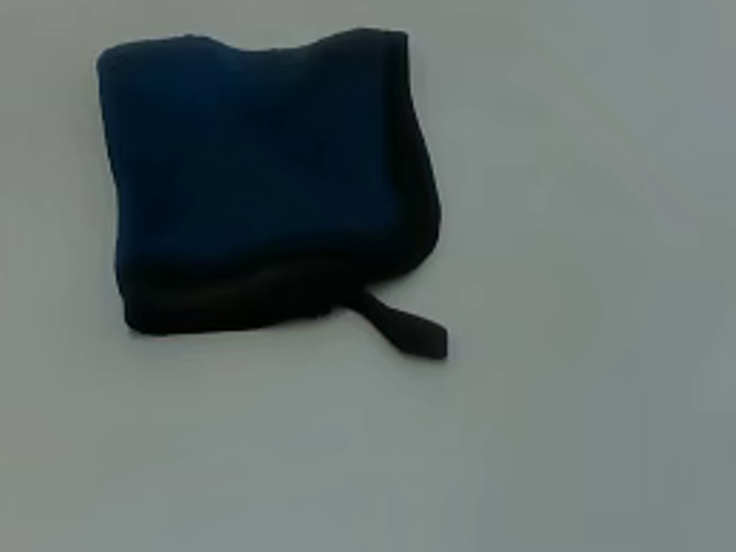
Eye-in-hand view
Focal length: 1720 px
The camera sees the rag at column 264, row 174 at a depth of 57.9cm.
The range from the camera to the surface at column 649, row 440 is 52.6cm.
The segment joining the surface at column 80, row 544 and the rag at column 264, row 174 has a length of 14.3cm.
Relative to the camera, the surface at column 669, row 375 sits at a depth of 54.0cm.
